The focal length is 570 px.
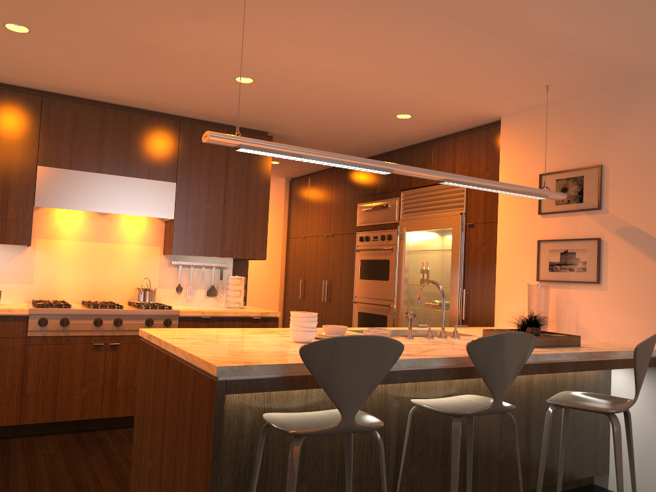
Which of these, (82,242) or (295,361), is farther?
(82,242)

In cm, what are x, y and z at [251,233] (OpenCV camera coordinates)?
(-71, -12, 527)

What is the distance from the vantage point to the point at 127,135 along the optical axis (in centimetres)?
473

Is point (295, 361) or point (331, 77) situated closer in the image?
point (295, 361)

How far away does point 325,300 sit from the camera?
6781mm

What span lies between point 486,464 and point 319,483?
103 centimetres

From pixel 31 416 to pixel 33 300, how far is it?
960 mm

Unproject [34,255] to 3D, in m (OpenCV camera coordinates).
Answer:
(-2.40, 0.08, 4.64)

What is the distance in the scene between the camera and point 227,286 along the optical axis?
17.9 ft

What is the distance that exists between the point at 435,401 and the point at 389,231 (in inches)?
126

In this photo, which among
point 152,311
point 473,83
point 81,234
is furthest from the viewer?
point 81,234

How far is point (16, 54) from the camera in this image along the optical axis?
3691 mm

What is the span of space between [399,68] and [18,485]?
10.9ft

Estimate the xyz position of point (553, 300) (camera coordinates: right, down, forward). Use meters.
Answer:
(1.59, 0.39, 4.01)

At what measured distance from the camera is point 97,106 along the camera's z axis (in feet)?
15.2

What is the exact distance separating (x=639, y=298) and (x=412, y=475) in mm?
1824

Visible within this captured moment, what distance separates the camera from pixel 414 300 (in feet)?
17.7

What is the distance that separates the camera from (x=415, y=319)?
5.37m

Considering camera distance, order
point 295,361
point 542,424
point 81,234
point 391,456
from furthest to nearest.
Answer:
point 81,234, point 542,424, point 391,456, point 295,361

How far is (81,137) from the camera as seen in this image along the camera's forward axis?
4552 millimetres

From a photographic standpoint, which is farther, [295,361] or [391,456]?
[391,456]

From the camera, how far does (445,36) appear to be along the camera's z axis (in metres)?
3.11

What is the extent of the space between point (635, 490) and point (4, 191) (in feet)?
15.0
